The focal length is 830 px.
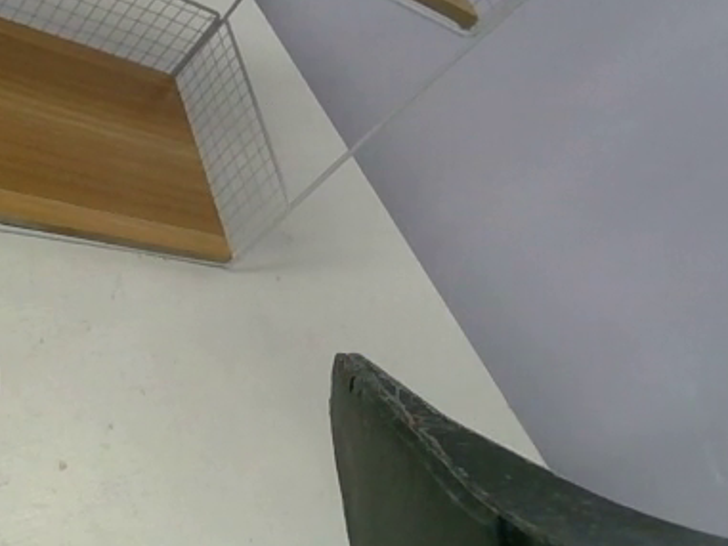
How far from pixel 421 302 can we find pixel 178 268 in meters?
0.287

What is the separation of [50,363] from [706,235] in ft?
1.832

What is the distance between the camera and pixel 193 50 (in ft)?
2.238

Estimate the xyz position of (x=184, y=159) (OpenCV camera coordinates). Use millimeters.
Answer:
(-142, -90, 642)

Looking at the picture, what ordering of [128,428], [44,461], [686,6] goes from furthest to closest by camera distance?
[686,6] → [128,428] → [44,461]

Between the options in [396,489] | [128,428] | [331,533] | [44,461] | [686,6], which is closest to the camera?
[396,489]

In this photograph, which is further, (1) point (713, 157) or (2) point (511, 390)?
(2) point (511, 390)

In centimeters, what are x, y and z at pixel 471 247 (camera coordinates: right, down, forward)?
(10.2, -2.6, 86.6)

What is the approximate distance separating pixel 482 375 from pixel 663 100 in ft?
0.932

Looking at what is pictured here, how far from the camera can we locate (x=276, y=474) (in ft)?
1.788

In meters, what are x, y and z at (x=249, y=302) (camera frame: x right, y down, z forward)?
(-0.087, 0.022, 0.621)

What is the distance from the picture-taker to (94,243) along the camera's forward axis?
1.747ft

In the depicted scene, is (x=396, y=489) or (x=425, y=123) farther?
(x=425, y=123)

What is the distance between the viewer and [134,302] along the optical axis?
21.00 inches

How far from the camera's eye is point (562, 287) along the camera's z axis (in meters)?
0.826

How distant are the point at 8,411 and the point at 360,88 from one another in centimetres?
58.9

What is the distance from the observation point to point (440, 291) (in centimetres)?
88.5

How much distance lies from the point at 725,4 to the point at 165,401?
1.824 feet

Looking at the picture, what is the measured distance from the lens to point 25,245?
19.27 inches

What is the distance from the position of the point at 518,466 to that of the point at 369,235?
71.2 centimetres

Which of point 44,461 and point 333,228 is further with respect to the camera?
point 333,228

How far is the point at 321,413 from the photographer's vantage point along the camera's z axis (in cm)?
61.2

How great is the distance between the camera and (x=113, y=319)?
51.2 cm
